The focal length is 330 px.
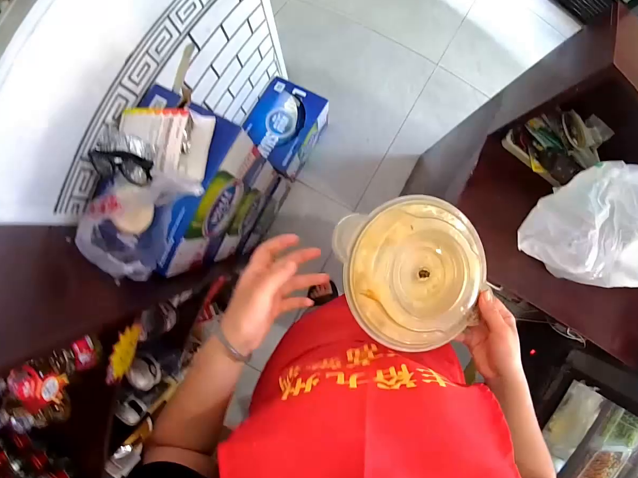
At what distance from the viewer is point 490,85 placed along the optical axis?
127.6 centimetres

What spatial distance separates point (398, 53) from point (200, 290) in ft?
4.193

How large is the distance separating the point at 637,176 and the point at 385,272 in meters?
0.368

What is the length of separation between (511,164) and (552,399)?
1016mm

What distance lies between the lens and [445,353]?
0.500 metres

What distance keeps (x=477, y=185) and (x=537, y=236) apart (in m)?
0.176

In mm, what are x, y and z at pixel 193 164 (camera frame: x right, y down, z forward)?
(-208, -122, 499)

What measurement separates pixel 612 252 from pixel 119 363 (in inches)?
31.33

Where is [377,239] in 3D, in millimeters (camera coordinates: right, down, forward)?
(61, 1, 334)

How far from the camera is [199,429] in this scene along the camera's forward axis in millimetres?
312

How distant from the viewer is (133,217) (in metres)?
0.451

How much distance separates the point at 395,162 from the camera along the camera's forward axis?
51.48 inches

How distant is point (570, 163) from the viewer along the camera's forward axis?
1.521 ft

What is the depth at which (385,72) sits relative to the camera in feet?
4.307

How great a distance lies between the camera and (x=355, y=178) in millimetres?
1303

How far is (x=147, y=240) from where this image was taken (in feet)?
1.663

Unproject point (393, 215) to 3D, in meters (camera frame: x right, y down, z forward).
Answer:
(0.080, -0.026, 0.344)

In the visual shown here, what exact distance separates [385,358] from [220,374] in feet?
0.635
